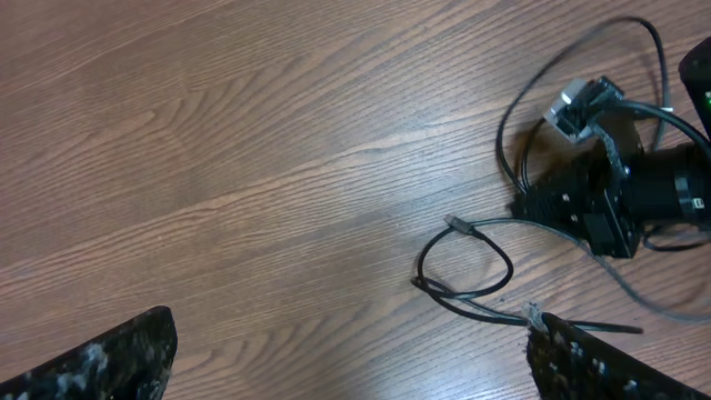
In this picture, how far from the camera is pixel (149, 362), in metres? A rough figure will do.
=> Roughly 0.08 metres.
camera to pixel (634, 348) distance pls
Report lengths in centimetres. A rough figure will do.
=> 36 centimetres.
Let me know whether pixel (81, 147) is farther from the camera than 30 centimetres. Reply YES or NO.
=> YES
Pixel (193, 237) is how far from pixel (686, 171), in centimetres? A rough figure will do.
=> 45 centimetres
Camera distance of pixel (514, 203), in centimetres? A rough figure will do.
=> Around 38 centimetres.
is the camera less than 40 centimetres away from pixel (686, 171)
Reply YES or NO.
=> YES
